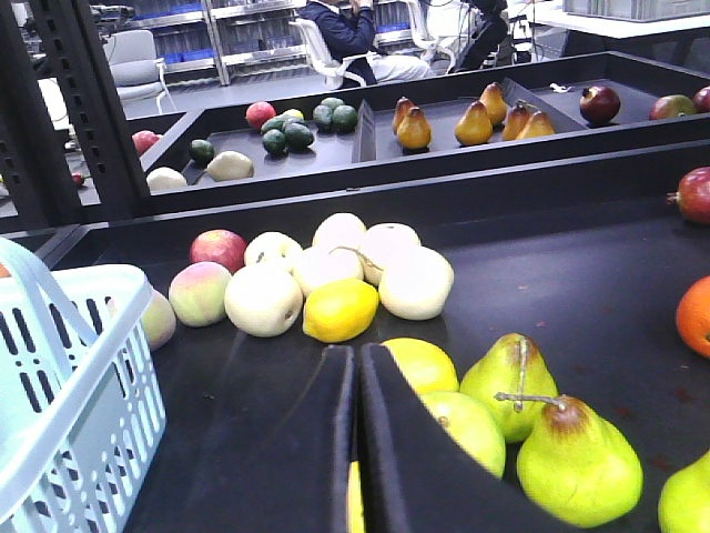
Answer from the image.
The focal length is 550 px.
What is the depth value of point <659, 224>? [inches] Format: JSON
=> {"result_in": 29.1}
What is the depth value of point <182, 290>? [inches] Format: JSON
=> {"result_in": 25.2}
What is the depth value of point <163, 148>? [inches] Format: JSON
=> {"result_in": 48.3}
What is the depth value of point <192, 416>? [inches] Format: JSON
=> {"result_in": 20.6}
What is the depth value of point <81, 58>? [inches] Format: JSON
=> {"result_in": 29.8}
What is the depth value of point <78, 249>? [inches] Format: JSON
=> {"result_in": 30.9}
